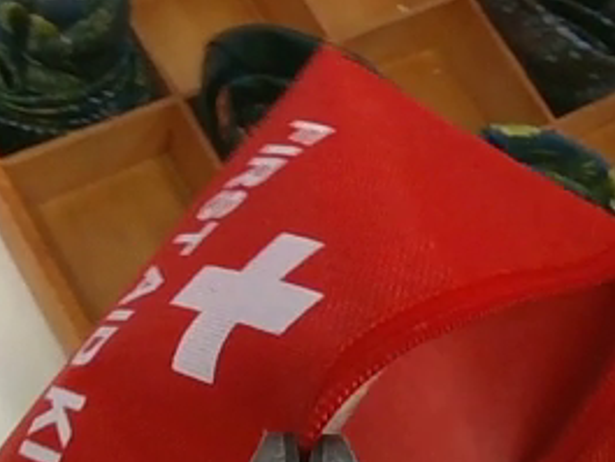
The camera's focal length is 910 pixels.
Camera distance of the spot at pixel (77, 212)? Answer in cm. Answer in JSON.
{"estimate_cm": 41.8}
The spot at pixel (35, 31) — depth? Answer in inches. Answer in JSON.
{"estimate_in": 14.9}
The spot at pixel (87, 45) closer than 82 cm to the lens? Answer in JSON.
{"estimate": true}
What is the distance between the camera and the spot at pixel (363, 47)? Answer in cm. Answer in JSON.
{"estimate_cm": 46.0}
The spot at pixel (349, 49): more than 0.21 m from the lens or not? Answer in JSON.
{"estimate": true}
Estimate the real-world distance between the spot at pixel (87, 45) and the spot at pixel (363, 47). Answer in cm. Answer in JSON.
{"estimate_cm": 14.6}
